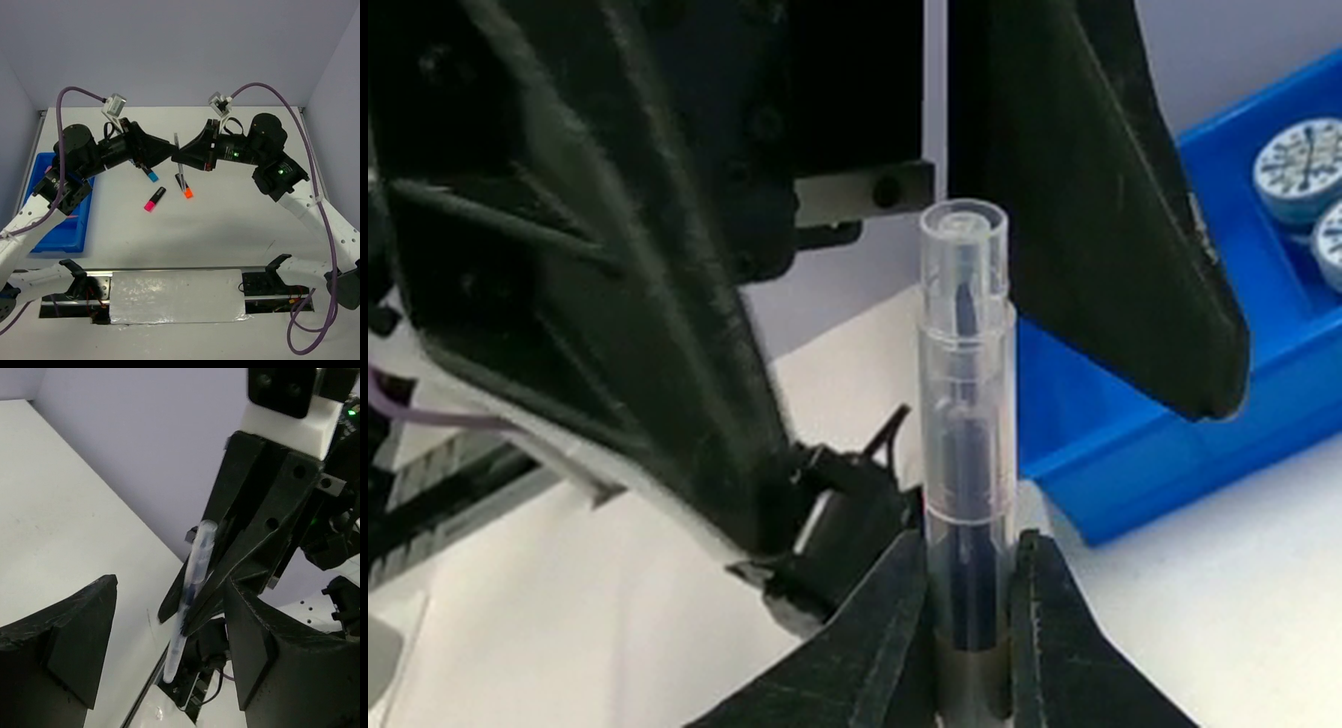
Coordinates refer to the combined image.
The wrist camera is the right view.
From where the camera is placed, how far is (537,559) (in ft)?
3.083

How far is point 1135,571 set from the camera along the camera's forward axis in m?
0.597

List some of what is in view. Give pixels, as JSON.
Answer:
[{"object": "clear pen", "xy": [966, 452]}]

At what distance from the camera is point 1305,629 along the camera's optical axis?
0.517 meters

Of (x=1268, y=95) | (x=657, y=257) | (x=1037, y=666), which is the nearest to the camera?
(x=1037, y=666)

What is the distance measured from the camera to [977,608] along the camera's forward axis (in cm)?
11.2

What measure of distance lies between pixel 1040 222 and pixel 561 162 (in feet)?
0.222

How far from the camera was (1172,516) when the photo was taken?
604 mm

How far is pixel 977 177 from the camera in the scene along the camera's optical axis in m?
0.182

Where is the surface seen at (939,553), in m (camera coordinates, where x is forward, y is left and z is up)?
(0.123, -0.009, -0.021)

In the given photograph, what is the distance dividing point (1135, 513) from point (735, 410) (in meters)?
0.511

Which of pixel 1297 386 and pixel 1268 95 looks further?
pixel 1268 95

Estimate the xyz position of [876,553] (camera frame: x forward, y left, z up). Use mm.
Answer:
(563, -11, -95)

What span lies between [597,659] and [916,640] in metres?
0.758

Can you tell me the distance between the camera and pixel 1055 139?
0.531 ft

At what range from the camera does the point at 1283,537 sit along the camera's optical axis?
556 mm

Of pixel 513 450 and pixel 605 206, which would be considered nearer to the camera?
pixel 605 206

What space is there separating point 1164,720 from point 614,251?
0.284 feet
